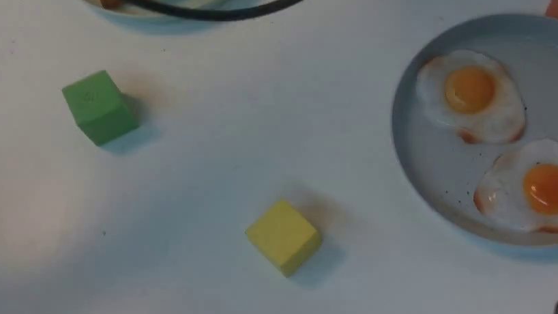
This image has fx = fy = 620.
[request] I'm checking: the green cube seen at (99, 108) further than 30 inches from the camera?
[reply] no
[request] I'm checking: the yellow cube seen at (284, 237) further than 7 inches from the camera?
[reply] yes
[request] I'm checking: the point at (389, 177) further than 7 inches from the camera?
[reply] yes
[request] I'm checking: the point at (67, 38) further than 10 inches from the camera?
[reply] yes
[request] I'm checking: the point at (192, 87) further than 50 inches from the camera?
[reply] no
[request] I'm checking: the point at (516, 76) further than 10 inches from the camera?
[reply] yes
